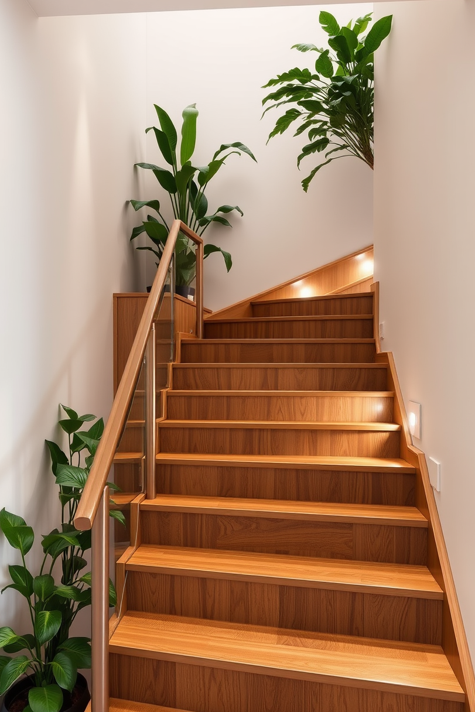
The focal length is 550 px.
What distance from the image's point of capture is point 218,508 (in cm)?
218

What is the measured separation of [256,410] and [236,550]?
0.82 metres

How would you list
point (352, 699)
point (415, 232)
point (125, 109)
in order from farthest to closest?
1. point (125, 109)
2. point (415, 232)
3. point (352, 699)

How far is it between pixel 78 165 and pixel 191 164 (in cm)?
167

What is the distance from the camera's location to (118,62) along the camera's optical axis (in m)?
3.76

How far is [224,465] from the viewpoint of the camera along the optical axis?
2400 millimetres

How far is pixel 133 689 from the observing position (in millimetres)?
1768

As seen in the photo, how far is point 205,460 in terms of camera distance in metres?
2.41

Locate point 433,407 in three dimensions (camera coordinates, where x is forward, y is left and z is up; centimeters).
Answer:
(209, -74, -20)

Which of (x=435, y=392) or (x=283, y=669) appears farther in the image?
(x=435, y=392)

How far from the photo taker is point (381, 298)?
128 inches

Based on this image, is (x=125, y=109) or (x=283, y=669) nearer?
(x=283, y=669)

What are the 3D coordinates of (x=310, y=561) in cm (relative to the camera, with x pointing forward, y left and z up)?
(207, -28, -79)

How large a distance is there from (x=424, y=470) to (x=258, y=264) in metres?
2.96

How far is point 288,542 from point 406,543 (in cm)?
45

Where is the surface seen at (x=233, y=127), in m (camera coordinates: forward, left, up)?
(4.81, 0.04, 1.98)

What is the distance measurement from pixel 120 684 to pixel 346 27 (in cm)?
373

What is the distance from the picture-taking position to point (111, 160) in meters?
3.55

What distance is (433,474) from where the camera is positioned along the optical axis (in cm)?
207

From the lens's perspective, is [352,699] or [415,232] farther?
[415,232]

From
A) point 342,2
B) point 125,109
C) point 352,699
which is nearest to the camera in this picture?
point 352,699

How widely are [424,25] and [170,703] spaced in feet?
8.85

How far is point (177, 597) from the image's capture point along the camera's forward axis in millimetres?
1982
